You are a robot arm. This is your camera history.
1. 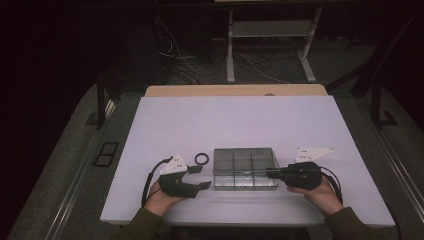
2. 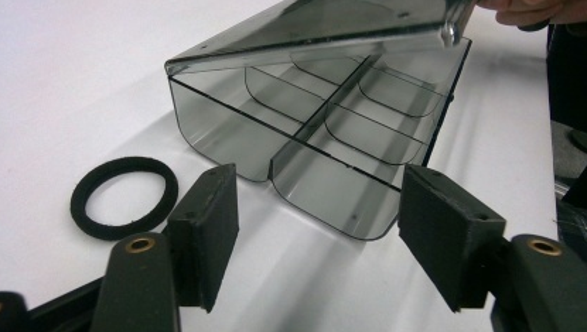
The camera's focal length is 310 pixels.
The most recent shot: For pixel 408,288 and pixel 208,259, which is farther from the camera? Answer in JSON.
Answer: {"value": "pixel 408,288"}
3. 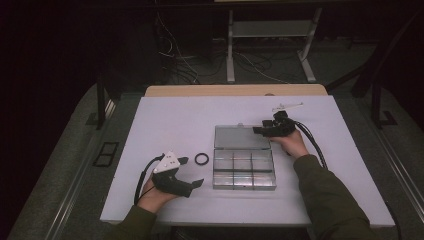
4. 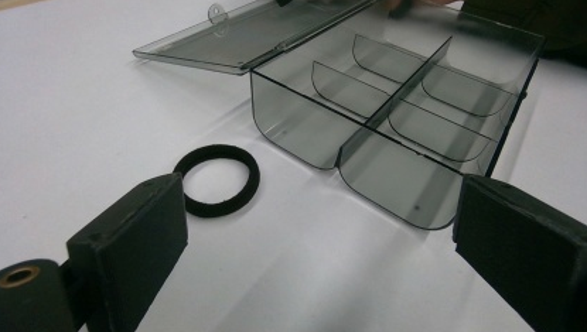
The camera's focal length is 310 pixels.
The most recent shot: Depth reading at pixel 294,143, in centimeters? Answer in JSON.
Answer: {"value_cm": 17.8}
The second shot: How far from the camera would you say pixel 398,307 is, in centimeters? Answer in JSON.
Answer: {"value_cm": 13.3}
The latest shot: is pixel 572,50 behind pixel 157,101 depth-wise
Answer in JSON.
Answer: {"value": true}
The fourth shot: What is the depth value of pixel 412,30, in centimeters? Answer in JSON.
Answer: {"value_cm": 27.2}
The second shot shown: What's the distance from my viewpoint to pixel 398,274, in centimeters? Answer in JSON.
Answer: {"value_cm": 14.3}
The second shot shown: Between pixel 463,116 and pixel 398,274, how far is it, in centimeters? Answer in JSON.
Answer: {"value_cm": 15.7}
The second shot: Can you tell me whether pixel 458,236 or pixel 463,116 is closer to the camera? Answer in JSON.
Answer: {"value": "pixel 458,236"}
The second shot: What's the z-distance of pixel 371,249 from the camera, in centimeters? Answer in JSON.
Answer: {"value_cm": 15.0}
